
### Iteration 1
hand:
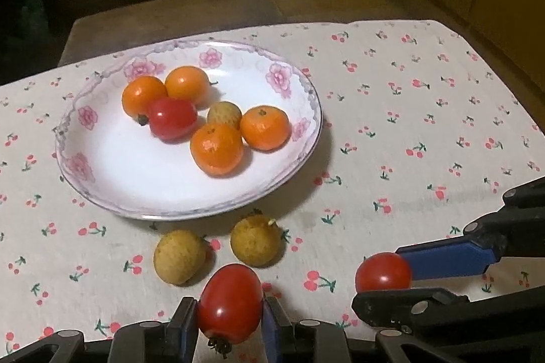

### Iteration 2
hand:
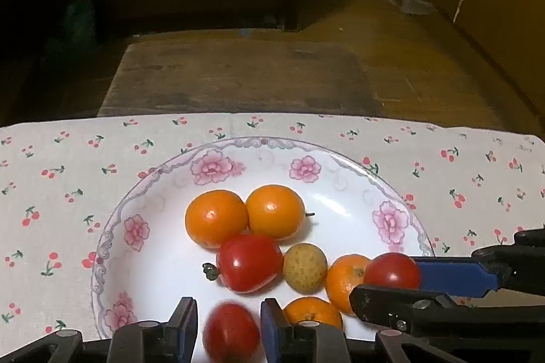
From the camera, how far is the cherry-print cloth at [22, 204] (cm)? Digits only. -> 24.7
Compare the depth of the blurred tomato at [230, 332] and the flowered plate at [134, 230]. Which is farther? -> flowered plate
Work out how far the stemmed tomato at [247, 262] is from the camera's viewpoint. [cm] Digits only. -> 19.2
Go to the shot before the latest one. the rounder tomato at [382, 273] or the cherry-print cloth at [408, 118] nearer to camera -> rounder tomato
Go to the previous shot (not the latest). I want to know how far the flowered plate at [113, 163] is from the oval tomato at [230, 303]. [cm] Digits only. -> 15.7
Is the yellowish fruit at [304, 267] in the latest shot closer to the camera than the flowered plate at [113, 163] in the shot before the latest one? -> Yep
